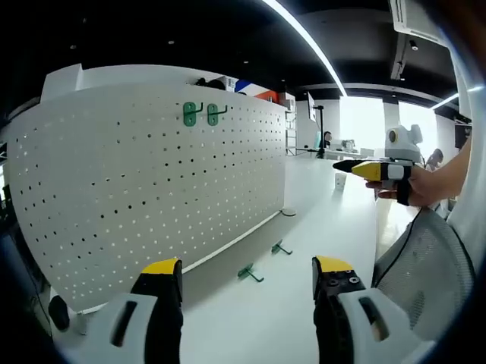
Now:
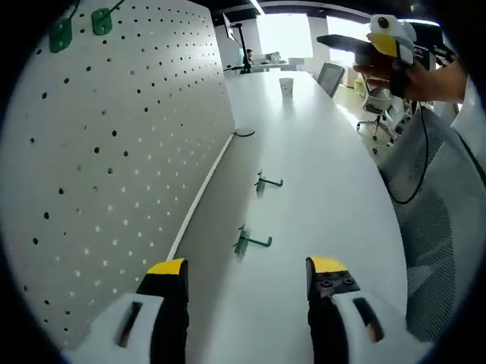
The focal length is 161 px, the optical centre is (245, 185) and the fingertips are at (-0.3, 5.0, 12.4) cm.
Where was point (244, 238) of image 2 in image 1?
[248, 271]
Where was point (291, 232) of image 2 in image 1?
[279, 281]
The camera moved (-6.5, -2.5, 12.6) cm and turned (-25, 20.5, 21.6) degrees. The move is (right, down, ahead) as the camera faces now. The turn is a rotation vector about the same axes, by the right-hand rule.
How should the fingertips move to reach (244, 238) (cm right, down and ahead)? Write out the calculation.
Match in image 1: (248, 271)
Lens distortion: too large to triangulate
Depth ~ 20.8 cm
Right of the camera ~ -0.1 cm
Down from the camera ~ 7.1 cm
From the fingertips = (right, down, depth) - fingertips = (-0.1, 7.1, 20.8) - (-0.3, 5.0, 12.4) = (0.2, 2.1, 8.4) cm
Would the fingertips close on that exact spot? no
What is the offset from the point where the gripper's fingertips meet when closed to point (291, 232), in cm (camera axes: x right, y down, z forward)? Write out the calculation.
Match in image 1: (279, 281)
Lens distortion: too large to triangulate
Depth ~ 20.8 cm
Right of the camera ~ 6.4 cm
Down from the camera ~ 6.5 cm
From the fingertips = (right, down, depth) - fingertips = (6.4, 6.5, 20.8) - (-0.3, 5.0, 12.4) = (6.7, 1.5, 8.4) cm
Would the fingertips close on that exact spot? no
